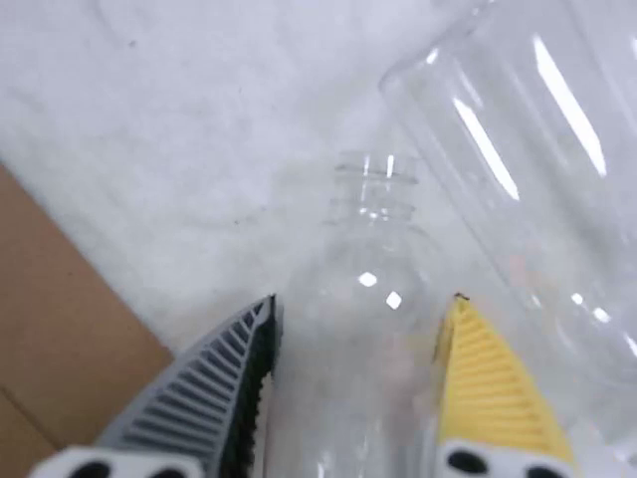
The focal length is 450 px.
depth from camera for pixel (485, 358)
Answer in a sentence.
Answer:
The distance from the camera to pixel (485, 358) comes out to 4.1 in.
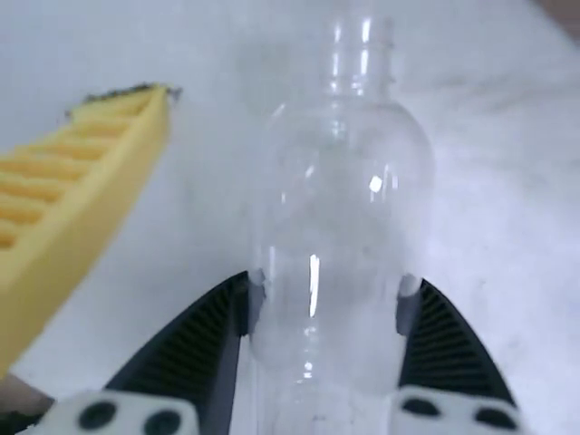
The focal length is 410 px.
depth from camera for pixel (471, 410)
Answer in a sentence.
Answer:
The distance from the camera to pixel (471, 410) comes out to 2.9 in.
